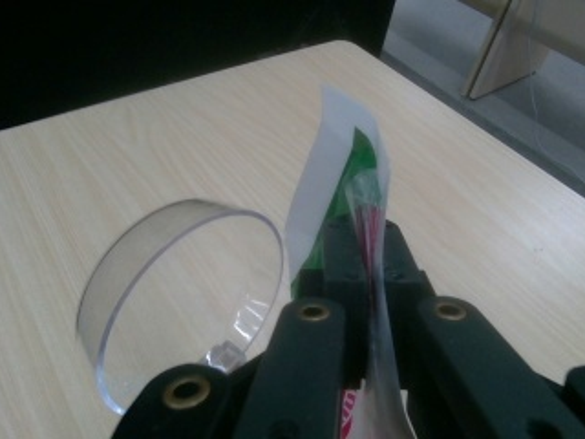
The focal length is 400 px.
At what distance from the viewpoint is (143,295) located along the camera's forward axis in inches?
11.95

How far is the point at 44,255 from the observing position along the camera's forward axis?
321 mm

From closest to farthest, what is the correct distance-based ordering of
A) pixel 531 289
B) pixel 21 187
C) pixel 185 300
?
pixel 185 300
pixel 531 289
pixel 21 187

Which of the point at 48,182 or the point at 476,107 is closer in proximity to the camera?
the point at 48,182

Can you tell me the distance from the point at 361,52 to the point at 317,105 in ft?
0.504

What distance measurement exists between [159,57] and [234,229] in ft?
1.845

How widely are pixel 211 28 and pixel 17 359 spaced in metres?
0.719

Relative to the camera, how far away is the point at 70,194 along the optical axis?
0.361 m

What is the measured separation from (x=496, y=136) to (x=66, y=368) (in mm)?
1643

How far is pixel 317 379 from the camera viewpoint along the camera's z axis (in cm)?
5.5

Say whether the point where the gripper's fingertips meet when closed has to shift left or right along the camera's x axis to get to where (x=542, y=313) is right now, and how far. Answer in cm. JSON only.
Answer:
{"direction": "right", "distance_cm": 19.0}

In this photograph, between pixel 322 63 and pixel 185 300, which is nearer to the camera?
pixel 185 300

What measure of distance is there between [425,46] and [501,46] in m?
0.503

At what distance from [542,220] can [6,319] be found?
0.462 meters

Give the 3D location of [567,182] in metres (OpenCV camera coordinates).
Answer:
(1.012, -0.138, 1.388)

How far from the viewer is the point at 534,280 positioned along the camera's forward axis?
0.333 m

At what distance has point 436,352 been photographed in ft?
0.198

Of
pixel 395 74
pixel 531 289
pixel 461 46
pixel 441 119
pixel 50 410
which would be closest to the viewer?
pixel 50 410

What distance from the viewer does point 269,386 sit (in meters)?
0.054

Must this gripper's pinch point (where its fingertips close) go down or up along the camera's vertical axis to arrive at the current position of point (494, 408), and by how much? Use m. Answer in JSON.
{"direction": "down", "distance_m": 0.017}

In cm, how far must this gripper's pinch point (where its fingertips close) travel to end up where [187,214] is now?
5.2

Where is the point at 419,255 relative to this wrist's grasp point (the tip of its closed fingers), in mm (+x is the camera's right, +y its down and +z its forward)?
(96, 25, 232)

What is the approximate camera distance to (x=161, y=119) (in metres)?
0.434

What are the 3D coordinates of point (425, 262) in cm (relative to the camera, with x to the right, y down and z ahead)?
(11.6, 3.7, 33.9)

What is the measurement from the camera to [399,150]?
432 millimetres

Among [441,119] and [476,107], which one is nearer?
[441,119]

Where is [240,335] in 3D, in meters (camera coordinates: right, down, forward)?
(-0.022, 0.049, 0.170)
